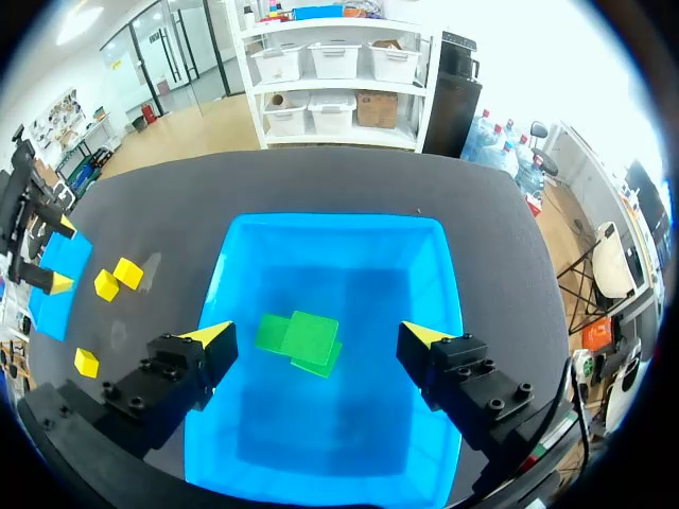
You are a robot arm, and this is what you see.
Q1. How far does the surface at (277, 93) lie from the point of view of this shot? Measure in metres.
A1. 1.087 metres.

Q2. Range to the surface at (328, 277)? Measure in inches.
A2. 8.4 inches.

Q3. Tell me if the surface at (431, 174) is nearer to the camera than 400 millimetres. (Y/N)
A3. Y.

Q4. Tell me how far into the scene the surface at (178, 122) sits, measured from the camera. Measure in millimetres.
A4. 2268 millimetres.

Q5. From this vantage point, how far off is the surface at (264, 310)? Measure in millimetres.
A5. 198 millimetres.

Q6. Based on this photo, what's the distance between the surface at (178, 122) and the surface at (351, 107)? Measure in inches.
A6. 103.8 inches.

